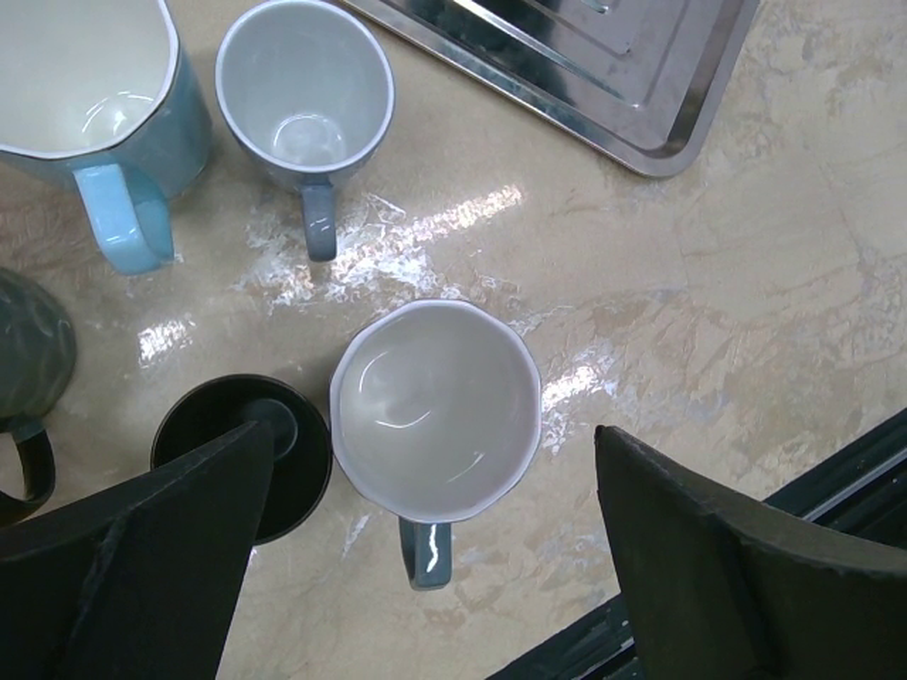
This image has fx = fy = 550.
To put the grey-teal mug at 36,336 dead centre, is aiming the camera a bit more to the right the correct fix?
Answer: no
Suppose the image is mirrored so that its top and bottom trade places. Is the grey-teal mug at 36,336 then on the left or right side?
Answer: left
